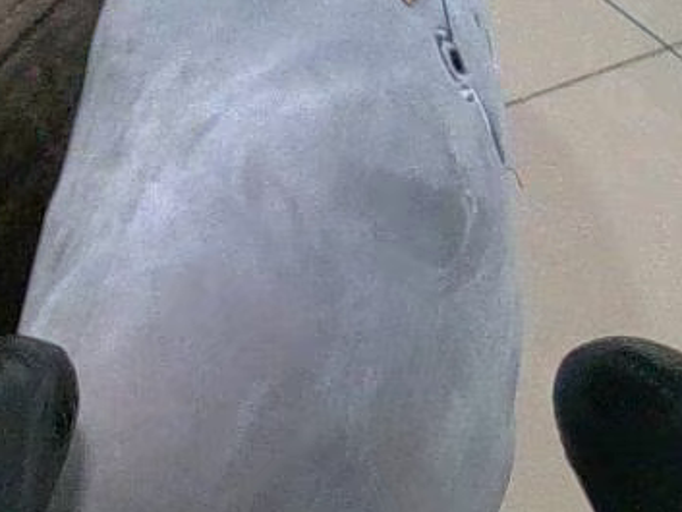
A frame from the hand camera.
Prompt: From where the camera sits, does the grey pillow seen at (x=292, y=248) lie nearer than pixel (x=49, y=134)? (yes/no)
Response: Yes

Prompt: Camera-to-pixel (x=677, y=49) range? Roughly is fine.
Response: 80 centimeters

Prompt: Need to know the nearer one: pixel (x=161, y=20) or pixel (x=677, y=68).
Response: Pixel (x=161, y=20)

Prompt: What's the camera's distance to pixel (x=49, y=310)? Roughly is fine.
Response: 12 centimeters

